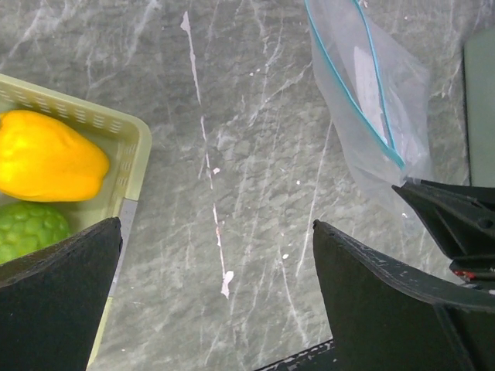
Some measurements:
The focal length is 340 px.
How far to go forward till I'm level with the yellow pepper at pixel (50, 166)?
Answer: 9.5 cm.
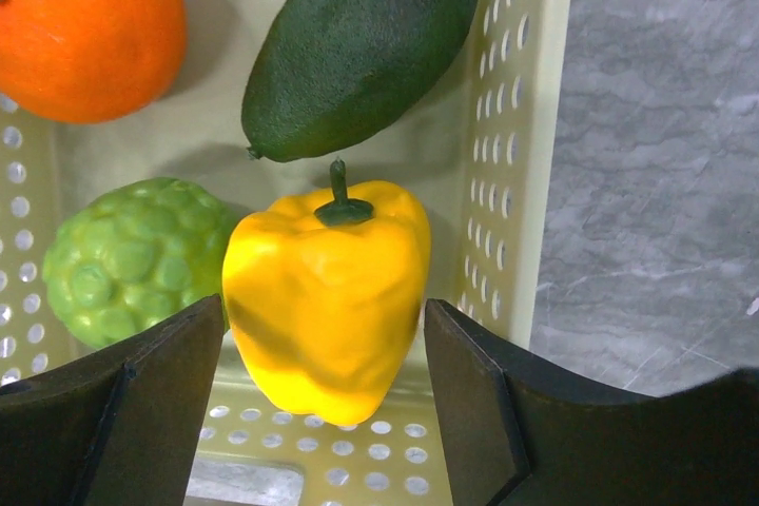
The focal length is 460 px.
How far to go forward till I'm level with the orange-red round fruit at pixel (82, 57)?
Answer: 5.5 cm.
